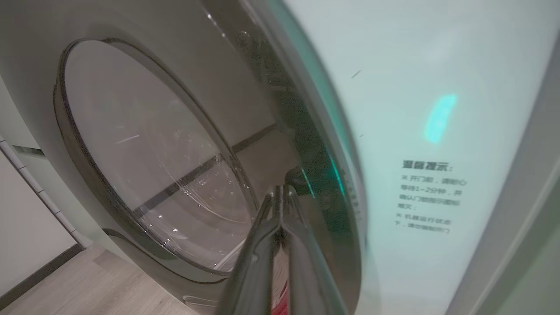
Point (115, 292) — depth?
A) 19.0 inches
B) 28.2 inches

B)

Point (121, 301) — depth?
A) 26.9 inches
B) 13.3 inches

A)

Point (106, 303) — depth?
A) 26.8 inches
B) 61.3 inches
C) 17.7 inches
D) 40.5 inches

A)

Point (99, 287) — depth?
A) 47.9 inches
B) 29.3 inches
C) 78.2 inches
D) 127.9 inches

B)

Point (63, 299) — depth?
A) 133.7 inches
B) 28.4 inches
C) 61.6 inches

B)

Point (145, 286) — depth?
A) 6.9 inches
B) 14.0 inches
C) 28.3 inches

C)

